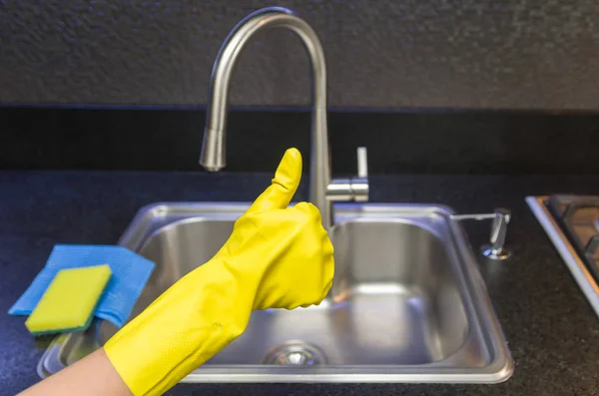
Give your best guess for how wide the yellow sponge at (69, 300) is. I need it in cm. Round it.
Around 6 cm across.
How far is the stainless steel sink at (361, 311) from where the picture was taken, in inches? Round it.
The stainless steel sink at (361, 311) sits about 42 in away.
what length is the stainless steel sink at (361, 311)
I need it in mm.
close to 577 mm
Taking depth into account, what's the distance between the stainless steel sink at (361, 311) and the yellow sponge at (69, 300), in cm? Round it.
Best guess: 39 cm.
